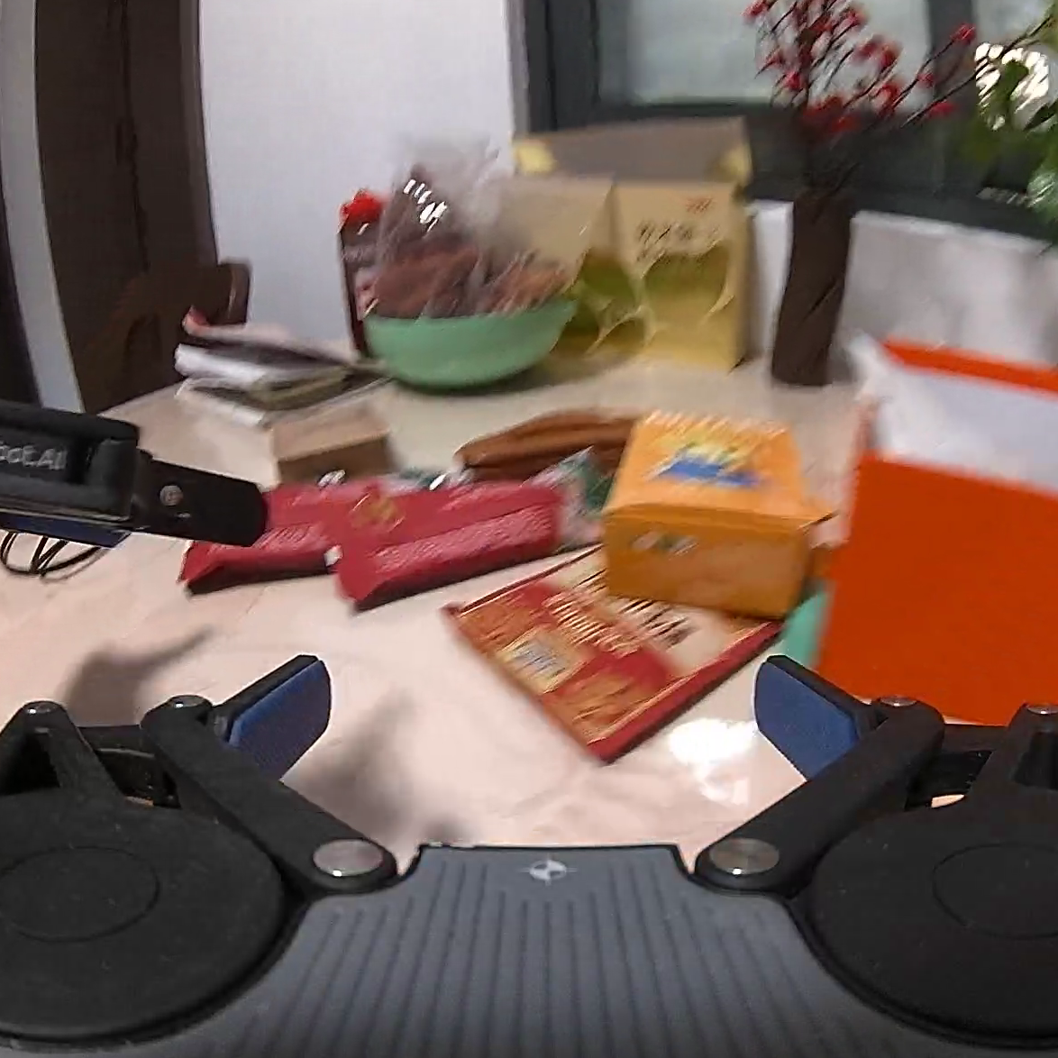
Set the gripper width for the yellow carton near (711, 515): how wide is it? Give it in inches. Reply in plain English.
To grasp the yellow carton near (711, 515), the gripper must open about 3.1 inches.

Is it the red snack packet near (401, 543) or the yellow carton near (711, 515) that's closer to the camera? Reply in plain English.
Between the red snack packet near (401, 543) and the yellow carton near (711, 515), the one more in the foreground is the yellow carton.

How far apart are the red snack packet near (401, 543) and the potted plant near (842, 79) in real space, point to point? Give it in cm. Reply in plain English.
The actual distance between the red snack packet near (401, 543) and the potted plant near (842, 79) is close to 43.2 centimetres.

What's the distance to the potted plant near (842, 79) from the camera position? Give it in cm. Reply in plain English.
The camera sees the potted plant near (842, 79) at a depth of 38.0 centimetres.

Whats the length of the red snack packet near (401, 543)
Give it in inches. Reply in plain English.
The real-world length of the red snack packet near (401, 543) comes to approximately 4.5 inches.

